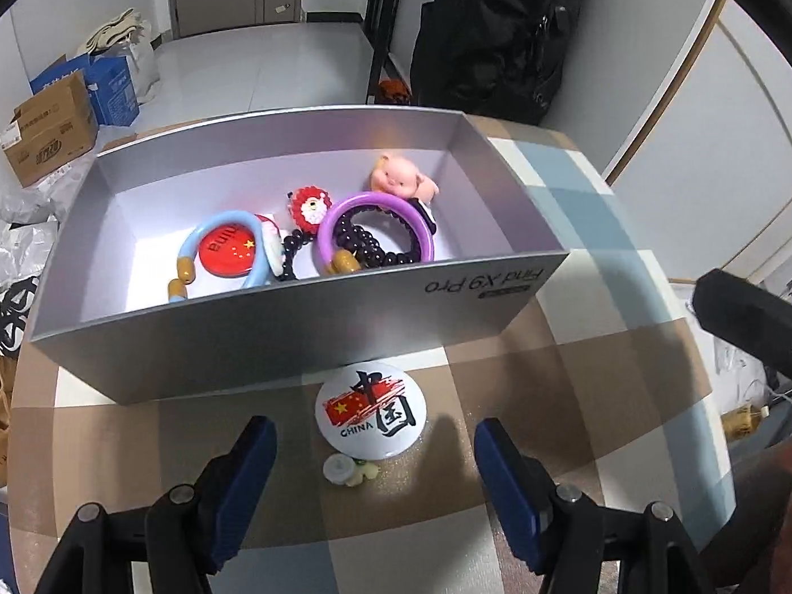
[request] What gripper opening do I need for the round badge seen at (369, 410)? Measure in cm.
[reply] I'd put it at 4.2cm.
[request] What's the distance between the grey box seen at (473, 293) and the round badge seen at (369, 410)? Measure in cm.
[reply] I get 5.7cm.
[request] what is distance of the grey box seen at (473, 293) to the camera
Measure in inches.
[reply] Somewhere near 4.5in.
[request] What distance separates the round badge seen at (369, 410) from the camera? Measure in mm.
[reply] Its depth is about 128mm.
